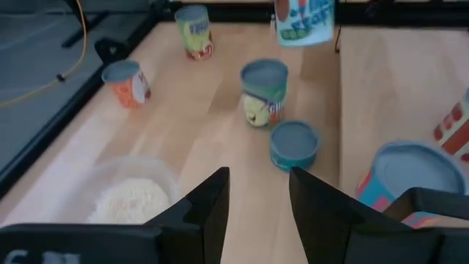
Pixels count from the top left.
depth reading for the small teal can located at <295, 142> (centimeters) = 31.0
depth reading for the green can located at <264, 73> (centimeters) = 32.2
depth reading for the orange can located at <122, 75> (centimeters) = 40.5
gripper line to the orange can located at <122, 75>, vertical (wrist cam) (centimeters) = up 1.1
the green can located at <264, 73> horizontal offset from tool tip (centimeters) = right 2.7
the green can located at <264, 73> above/below tool axis (wrist cam) (centimeters) = up 2.2
